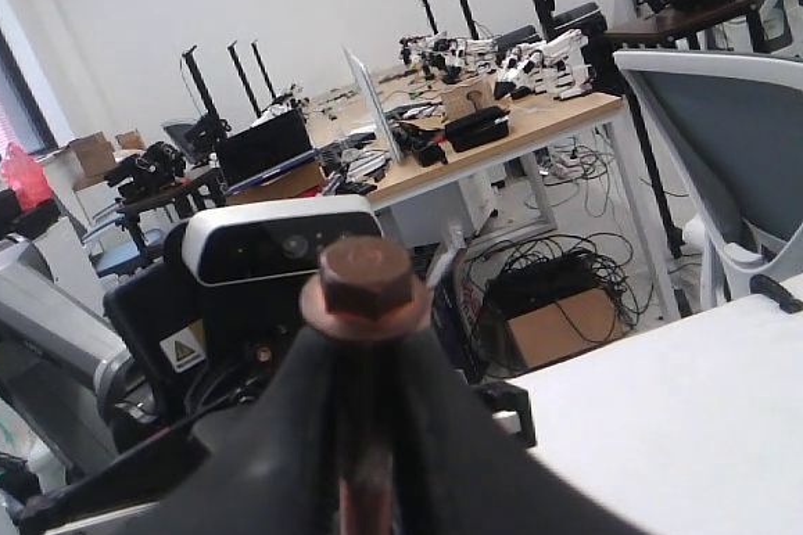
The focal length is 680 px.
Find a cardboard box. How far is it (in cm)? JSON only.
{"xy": [92, 150], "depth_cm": 446.6}
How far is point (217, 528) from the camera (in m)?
0.063
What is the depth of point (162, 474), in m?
0.215
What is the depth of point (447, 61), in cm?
334.1
